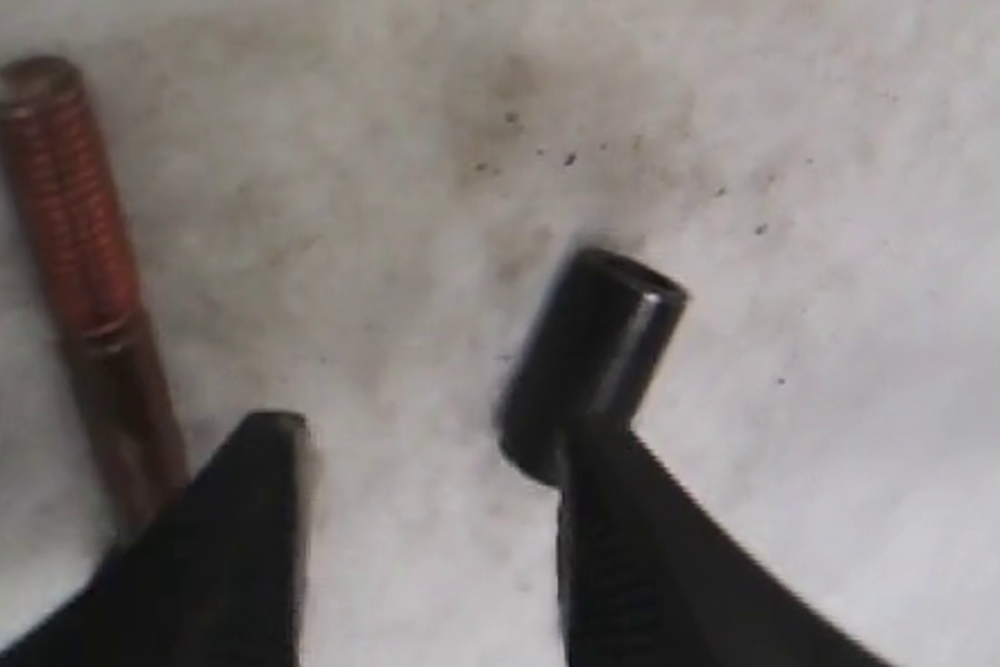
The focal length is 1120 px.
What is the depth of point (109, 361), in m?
0.118
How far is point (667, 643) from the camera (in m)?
0.091
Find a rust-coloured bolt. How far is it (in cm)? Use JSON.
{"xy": [73, 248], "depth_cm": 11.1}
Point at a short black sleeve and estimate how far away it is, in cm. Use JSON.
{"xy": [595, 352], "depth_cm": 16.4}
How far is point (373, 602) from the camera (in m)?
0.175
